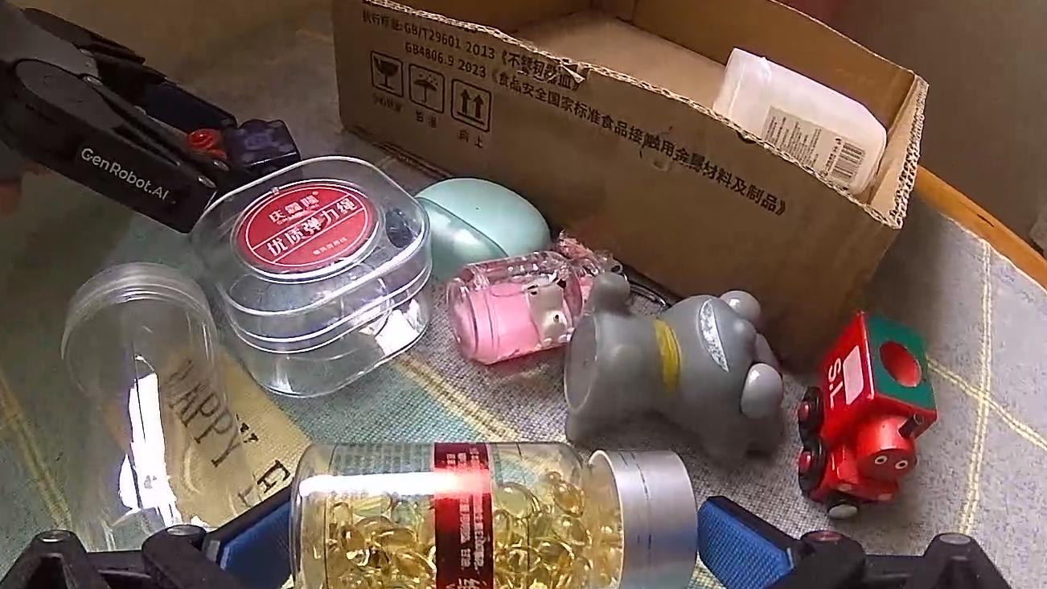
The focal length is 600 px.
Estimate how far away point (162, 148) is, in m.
0.167
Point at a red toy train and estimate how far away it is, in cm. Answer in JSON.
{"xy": [869, 407], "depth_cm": 15.5}
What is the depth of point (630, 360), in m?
0.168
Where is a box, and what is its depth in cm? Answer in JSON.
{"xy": [565, 72], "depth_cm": 19.3}
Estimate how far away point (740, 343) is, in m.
0.168
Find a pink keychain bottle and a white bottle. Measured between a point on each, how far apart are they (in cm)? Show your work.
Pink keychain bottle: pixel (516, 305), depth ≈ 19.3 cm
White bottle: pixel (819, 127), depth ≈ 24.5 cm
Gap in the image plane ≈ 17.5 cm
Depth gap = 24.5 - 19.3 = 5.2 cm
Straight-line distance = √(gap in the image plane² + depth gap²) = √(17.5² + 5.2²) = 18.3 cm
